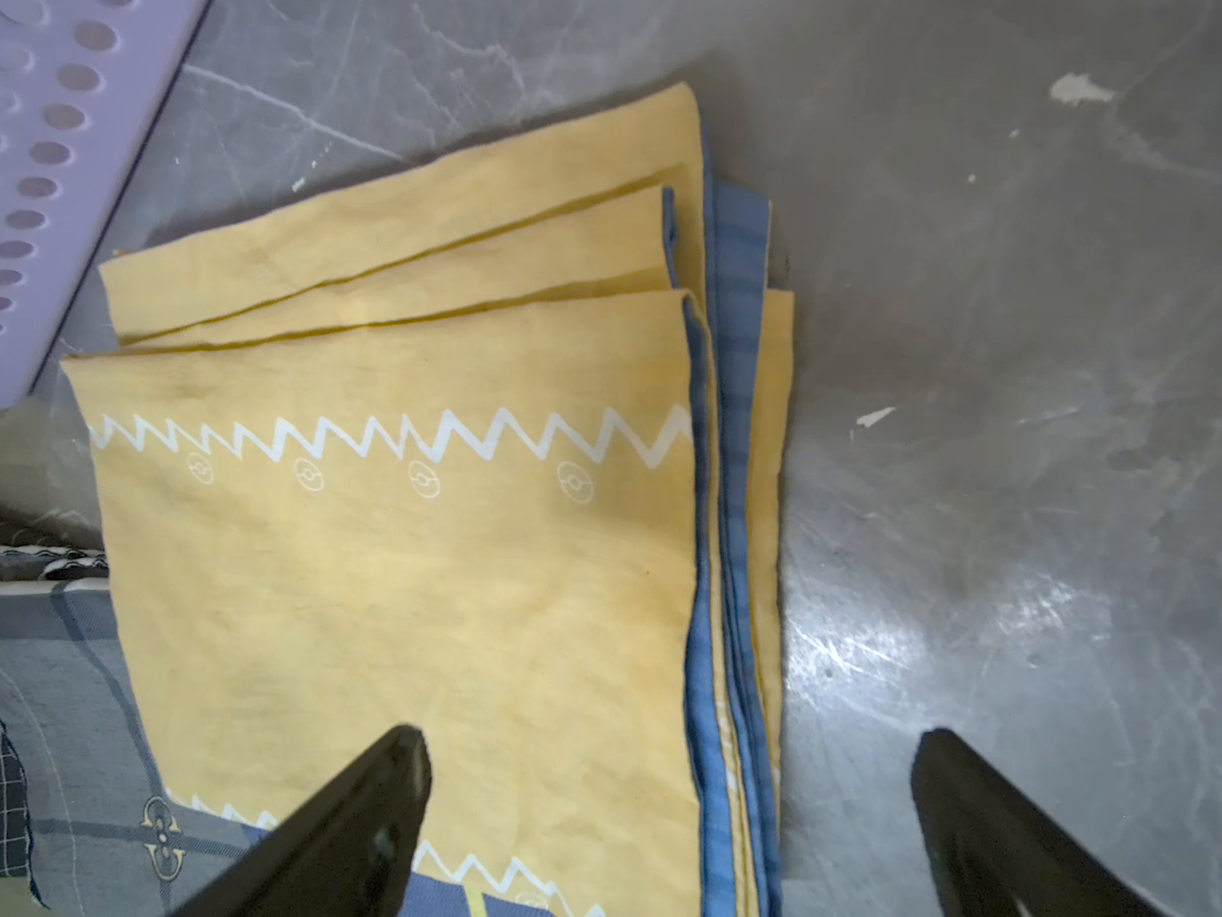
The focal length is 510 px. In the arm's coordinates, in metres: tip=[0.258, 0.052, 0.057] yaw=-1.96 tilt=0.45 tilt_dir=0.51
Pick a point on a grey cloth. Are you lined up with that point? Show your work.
Grey cloth: at (123, 854)
Where the gripper would land: (703, 665)
Offset right in the image ≈ -0.329 m
Offset up in the image ≈ -0.187 m
Image right, in the arm's axes = (cos(yaw), sin(yaw)) = (cos(-1.96), sin(-1.96)) = (-0.379, -0.925)
Image up, in the arm's axes = (-sin(yaw), cos(yaw)) = (0.925, -0.379)
Move = offset right × image right + offset up × image up = -0.329 × (-0.379, -0.925) + (-0.187) × (0.925, -0.379) = (-0.048, 0.375) m
Goal = tip + move = (0.258, 0.052) + (-0.048, 0.375) = (0.210, 0.427) m
Distance to move = √((-0.048)² + 0.375²) = 0.378 m
Lined up (within 0.02 m)? 0.378 ≥ 0.02, so no
